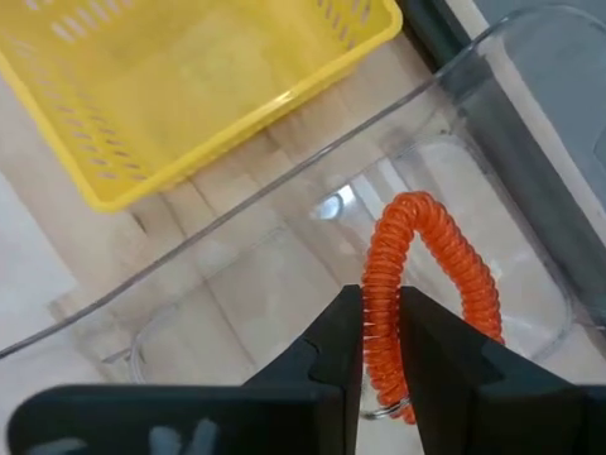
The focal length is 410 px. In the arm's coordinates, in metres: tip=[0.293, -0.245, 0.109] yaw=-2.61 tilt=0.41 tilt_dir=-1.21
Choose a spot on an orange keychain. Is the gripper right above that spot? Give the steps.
Orange keychain: pixel (383, 282)
Going straight down, the gripper lands at: (382, 298)
Gap right in the picture ~ 0.000 m
Gap up in the picture ~ 0.004 m
Picture right, in the arm's axes = (cos(yaw), sin(yaw)) = (cos(-2.61), sin(-2.61)) = (-0.862, -0.507)
Picture up, in the arm's axes = (-sin(yaw), cos(yaw)) = (0.507, -0.862)
Move = gap right * picture right + gap up * picture up = 0.000 * (-0.862, -0.507) + 0.004 * (0.507, -0.862) = (0.002, -0.003) m
New position = tip + move = (0.293, -0.245) + (0.002, -0.003) = (0.295, -0.248) m
Distance to move = sqrt(0.002**2 + (-0.003)**2) = 0.004 m
Lined up (within 0.02 m)? 0.004 < 0.02, so yes
